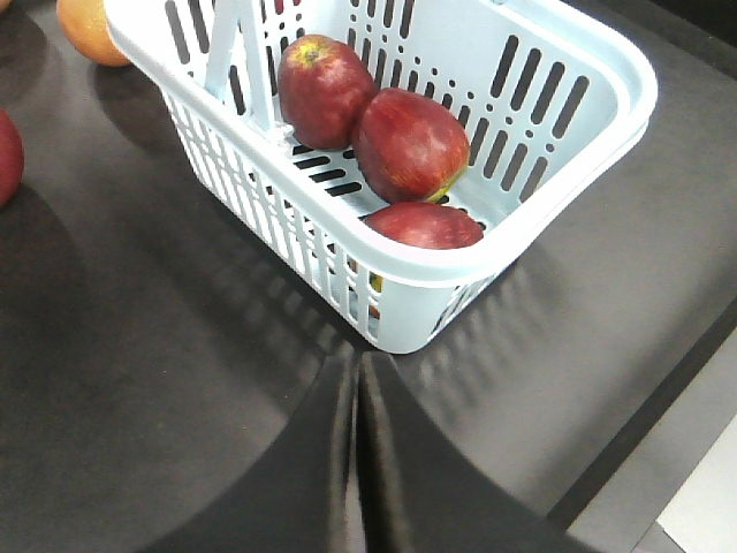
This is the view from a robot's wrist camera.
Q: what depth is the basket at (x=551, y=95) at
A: approx. 35.5 cm
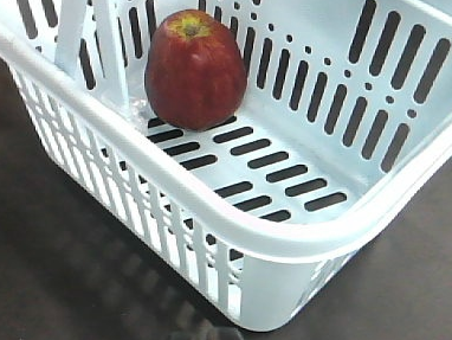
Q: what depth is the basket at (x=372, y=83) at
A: approx. 37.0 cm
